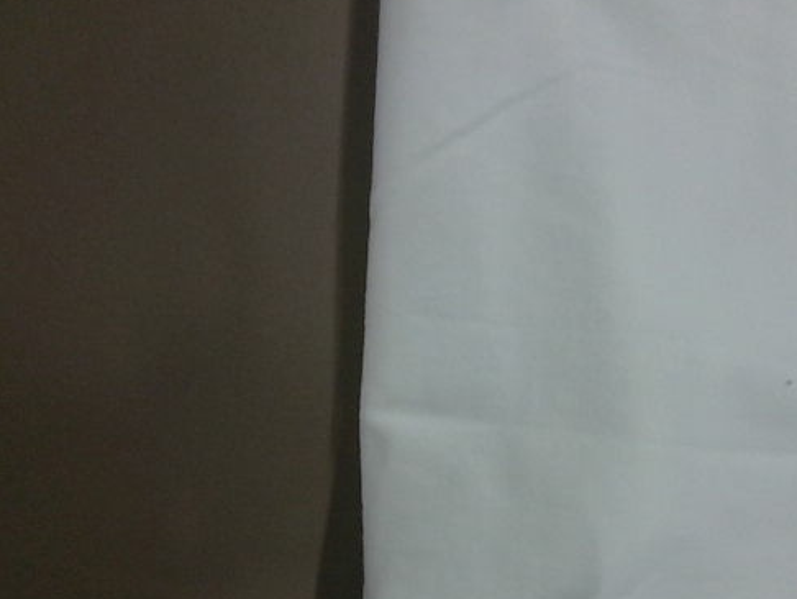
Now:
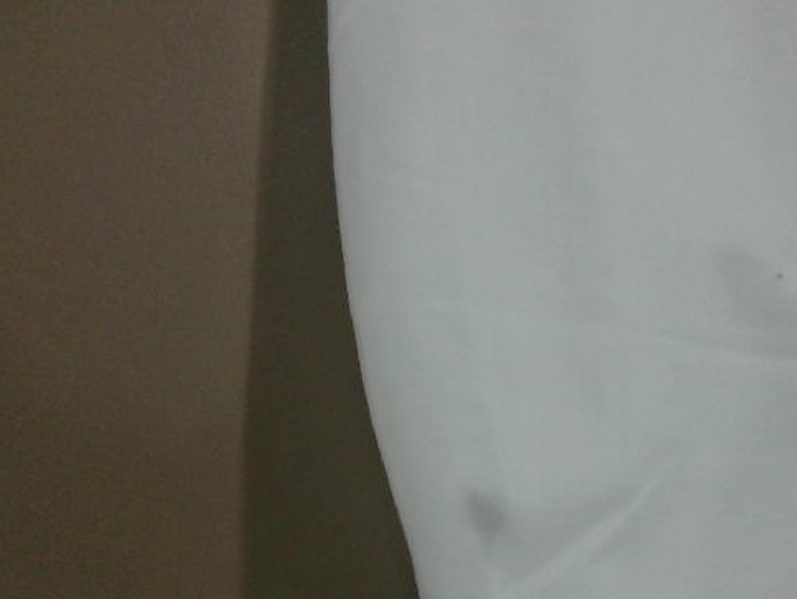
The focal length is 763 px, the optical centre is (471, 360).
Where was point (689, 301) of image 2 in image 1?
[702, 428]
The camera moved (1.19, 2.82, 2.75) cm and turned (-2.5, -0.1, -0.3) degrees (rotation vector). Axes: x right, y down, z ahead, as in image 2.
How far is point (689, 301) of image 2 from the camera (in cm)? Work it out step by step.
Same point in image 1: (702, 428)
Lens distortion: small
Corrected for the turn = (702, 428) rotated by (2.5, 0.1, 0.3) degrees = (702, 396)
Shift in y = 396 - 301 = 95 px
Pixels from centre = 396 - 360 = 36 px
Depth = (focal length * move down - pixels from centre * move ahead) / shift = (763 * 2.82 - 36 * 2.75) / 95 = (2151.66 - 99) / 95 = 2052.66 / 95 = 21.6 cm
